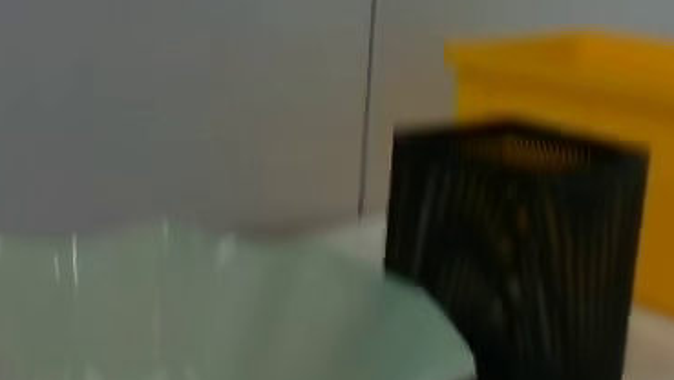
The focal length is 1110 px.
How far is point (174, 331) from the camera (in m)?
0.43
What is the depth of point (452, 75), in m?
0.71
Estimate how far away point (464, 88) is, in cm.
59.9
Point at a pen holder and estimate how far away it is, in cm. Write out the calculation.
Pixel: (516, 216)
Edges: (385, 269), (630, 296)
Size in the image = sqrt((630 - 385)**2 + (296 - 269)**2) = 246 px
Physical size ~ 9.4 cm
Depth = focal length * physical size / size in the image = 1110 * 9.4 / 246 = 42.4 cm
